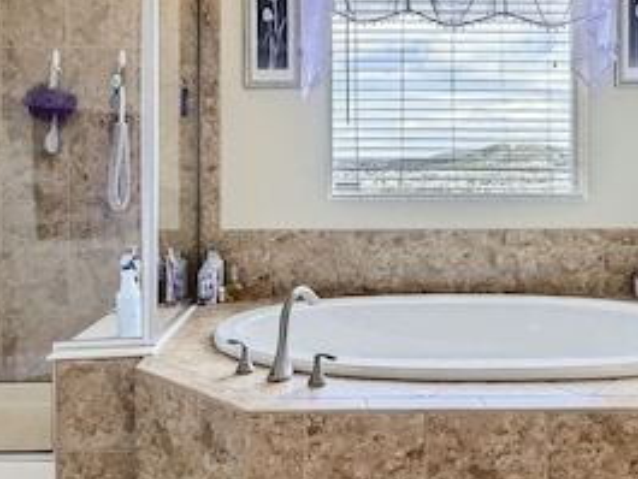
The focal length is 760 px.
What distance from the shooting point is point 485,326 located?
3041mm

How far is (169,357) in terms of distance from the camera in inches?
94.8

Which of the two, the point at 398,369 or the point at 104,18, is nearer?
the point at 398,369

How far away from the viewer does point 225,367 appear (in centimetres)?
229

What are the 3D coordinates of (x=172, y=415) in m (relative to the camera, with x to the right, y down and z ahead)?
(-0.41, 0.48, 2.19)

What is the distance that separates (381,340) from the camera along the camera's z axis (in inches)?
120

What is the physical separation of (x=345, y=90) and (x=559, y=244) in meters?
1.12

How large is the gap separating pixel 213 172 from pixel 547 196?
142 cm

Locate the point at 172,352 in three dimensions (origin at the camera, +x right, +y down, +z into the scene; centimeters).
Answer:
(-46, 35, 246)

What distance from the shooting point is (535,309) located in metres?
3.01

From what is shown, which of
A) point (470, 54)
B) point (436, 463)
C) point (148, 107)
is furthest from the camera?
point (470, 54)

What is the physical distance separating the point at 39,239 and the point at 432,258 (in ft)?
5.17

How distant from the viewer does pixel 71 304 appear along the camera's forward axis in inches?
114

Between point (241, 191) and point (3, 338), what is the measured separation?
107 cm

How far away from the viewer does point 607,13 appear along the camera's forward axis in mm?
3014

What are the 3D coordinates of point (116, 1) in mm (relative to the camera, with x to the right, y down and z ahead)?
(-737, -872, 2705)

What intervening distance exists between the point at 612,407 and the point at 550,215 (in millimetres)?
1450

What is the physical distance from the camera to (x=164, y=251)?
9.26 ft

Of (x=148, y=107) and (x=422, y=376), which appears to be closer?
(x=422, y=376)

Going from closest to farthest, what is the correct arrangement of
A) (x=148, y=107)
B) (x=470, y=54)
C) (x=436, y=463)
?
(x=436, y=463), (x=148, y=107), (x=470, y=54)

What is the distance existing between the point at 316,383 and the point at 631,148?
6.28 ft

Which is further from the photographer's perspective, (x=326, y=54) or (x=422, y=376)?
(x=326, y=54)

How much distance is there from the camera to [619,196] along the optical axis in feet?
10.5
